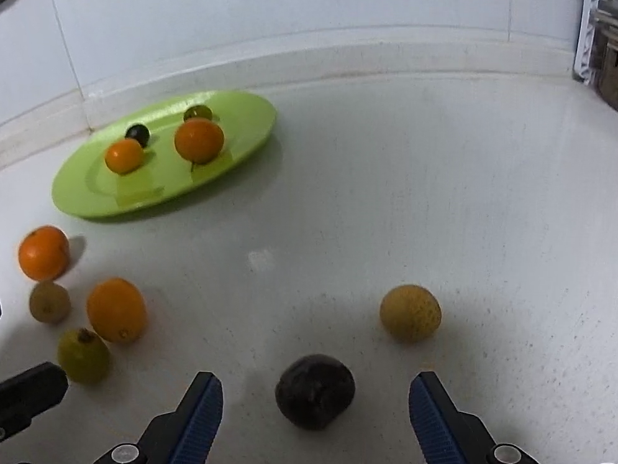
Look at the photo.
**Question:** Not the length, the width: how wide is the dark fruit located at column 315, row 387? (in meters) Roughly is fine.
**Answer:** 0.03 m

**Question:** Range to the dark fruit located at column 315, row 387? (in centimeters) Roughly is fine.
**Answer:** 14 cm

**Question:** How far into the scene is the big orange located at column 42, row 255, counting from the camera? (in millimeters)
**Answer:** 210 mm

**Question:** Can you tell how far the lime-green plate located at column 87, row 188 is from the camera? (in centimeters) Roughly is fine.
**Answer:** 29 cm

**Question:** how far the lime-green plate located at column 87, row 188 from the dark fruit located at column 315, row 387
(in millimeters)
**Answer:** 277 mm

